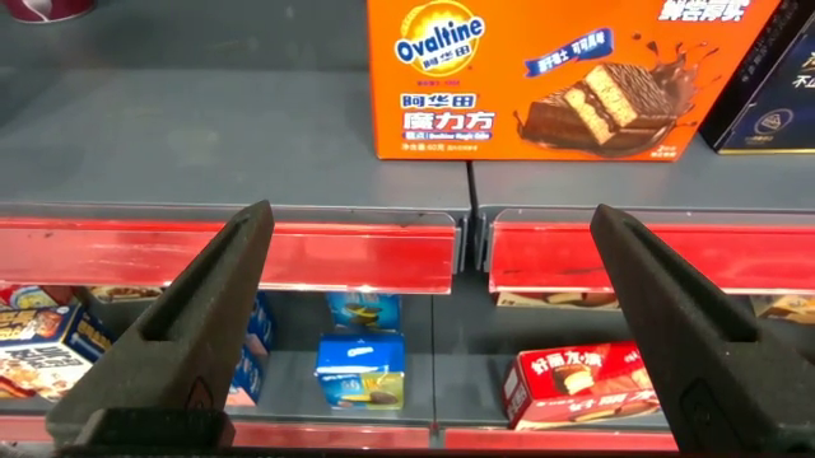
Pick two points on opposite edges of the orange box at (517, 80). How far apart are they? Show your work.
Physical size ≈ 17.0 cm
Endpoints: (372, 80), (727, 80)
Size in the image = 727 - 372 = 355 px
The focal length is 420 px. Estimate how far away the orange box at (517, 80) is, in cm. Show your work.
Depth = focal length × physical size / size in the image = 420 × 17.0 / 355 = 20.1 cm
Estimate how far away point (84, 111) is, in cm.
27.9
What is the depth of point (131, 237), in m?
0.220
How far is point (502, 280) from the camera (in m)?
0.228
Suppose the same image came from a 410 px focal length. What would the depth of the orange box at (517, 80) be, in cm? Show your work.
Depth = focal length × physical size / size in the image = 410 × 17.0 / 355 = 19.6 cm
